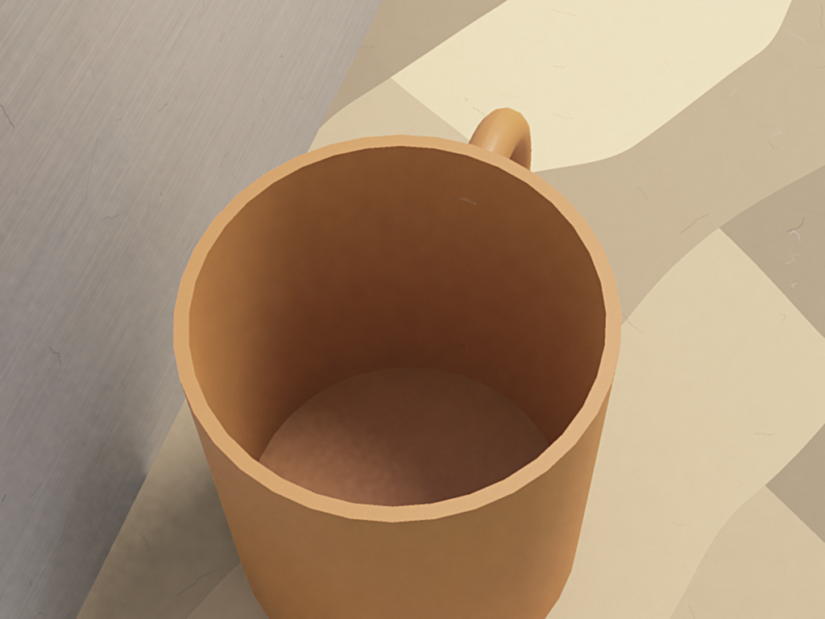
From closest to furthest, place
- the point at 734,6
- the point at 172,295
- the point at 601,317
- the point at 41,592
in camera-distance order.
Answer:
the point at 601,317, the point at 41,592, the point at 172,295, the point at 734,6

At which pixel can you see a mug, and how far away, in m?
(402, 376), 0.387 m

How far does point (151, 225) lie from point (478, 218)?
7.6 cm

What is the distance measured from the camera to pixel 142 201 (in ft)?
1.056

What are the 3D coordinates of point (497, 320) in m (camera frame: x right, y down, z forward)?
(0.021, 0.003, 0.353)

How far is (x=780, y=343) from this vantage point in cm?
39.5

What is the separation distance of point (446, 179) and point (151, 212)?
7.0 cm

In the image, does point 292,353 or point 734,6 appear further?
point 734,6

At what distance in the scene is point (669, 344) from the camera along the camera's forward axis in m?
0.395

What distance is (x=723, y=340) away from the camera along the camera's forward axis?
396mm

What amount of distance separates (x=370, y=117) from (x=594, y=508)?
0.466ft

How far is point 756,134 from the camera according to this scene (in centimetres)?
43.2

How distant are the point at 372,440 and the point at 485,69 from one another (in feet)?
0.437

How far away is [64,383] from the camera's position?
31.0cm

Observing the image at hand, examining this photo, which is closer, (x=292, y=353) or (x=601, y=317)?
(x=601, y=317)

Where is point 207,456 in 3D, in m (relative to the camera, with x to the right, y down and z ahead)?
(-0.042, 0.030, 0.294)

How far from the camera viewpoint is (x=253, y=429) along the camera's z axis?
361 millimetres

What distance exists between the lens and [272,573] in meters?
0.312
